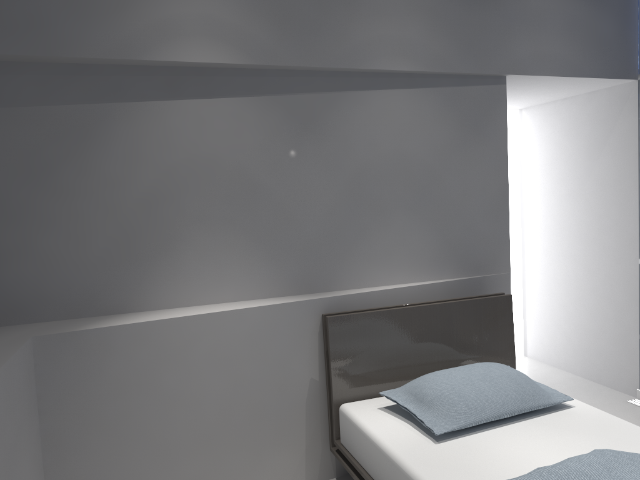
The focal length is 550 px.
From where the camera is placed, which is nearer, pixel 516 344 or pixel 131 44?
pixel 131 44

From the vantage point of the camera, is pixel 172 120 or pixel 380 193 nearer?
pixel 172 120

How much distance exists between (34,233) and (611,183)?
338 centimetres

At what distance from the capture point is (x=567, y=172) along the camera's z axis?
156 inches

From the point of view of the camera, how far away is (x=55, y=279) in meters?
2.39

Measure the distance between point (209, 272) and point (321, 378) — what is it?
0.74 metres

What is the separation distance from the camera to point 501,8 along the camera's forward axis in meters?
3.00

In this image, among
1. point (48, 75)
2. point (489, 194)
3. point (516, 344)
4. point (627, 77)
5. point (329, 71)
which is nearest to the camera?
point (48, 75)

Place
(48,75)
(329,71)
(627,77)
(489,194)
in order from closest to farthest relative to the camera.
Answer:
1. (48,75)
2. (329,71)
3. (489,194)
4. (627,77)

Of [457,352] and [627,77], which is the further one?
[627,77]

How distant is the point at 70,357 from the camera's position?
2.18 m

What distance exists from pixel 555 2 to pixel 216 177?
2.16 m

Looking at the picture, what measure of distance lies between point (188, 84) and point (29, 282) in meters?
1.11

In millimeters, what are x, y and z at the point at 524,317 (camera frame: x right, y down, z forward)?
(1670, 637, 4536)

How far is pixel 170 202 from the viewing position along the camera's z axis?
8.30ft

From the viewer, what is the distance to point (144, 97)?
8.10 feet

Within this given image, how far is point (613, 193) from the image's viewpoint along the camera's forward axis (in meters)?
3.61

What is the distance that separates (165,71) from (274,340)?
1.31 metres

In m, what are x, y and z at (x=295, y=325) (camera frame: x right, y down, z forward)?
(-0.11, 0.40, 2.60)

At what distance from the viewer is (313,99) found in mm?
2723

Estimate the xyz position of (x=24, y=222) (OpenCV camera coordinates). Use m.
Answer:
(-1.25, -0.07, 2.34)

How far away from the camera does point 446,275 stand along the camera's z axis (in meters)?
3.02

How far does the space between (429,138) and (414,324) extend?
98cm
